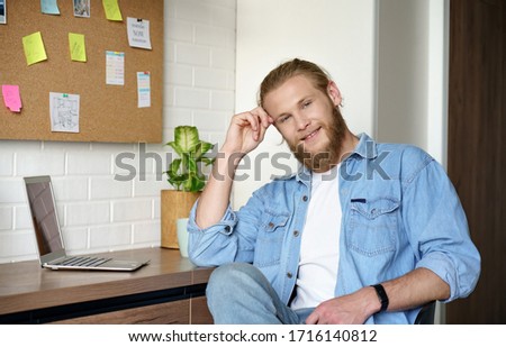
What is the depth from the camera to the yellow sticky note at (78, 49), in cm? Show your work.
Edge pixels: (76, 33), (78, 61)
Actual size parallel to the image plane ≈ 11.4 cm
Apparent size = sqrt((78 - 76)^2 + (61 - 33)^2) = 28 px
Focal length ≈ 590 px
Depth = focal length * actual size / apparent size = 590 * 11.4 / 28 = 240.2 cm
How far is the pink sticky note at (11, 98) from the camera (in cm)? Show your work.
Edge pixels: (9, 85), (14, 112)
Actual size parallel to the image plane ≈ 10.3 cm
Apparent size = sqrt((14 - 9)^2 + (112 - 85)^2) = 27 px
Depth = focal length * actual size / apparent size = 590 * 10.3 / 27 = 225.1 cm
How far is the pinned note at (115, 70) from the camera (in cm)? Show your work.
Edge pixels: (115, 51), (115, 85)
Actual size parallel to the image plane ≈ 14.2 cm
Apparent size = 85 - 51 = 34 px
Depth = focal length * actual size / apparent size = 590 * 14.2 / 34 = 246.4 cm
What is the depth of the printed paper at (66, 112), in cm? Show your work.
Edge pixels: (63, 93), (63, 132)
Actual size parallel to the image plane ≈ 15.4 cm
Apparent size = 132 - 93 = 39 px
Depth = focal length * actual size / apparent size = 590 * 15.4 / 39 = 233.0 cm
